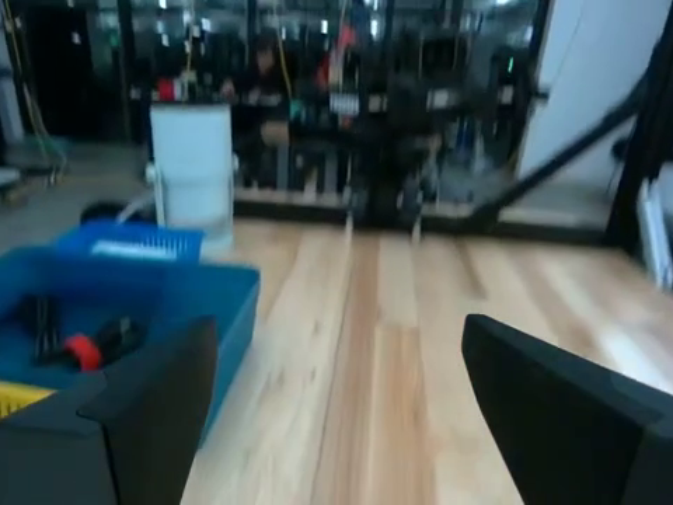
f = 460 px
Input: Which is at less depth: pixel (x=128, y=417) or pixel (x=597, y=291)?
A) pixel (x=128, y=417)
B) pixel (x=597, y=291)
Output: A
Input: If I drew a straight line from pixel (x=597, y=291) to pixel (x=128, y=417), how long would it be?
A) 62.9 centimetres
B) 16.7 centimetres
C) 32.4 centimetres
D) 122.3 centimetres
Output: A
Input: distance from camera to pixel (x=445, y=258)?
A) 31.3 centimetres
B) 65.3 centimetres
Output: B
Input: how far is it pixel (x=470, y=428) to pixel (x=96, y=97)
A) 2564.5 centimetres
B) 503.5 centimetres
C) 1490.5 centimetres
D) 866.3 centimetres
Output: B
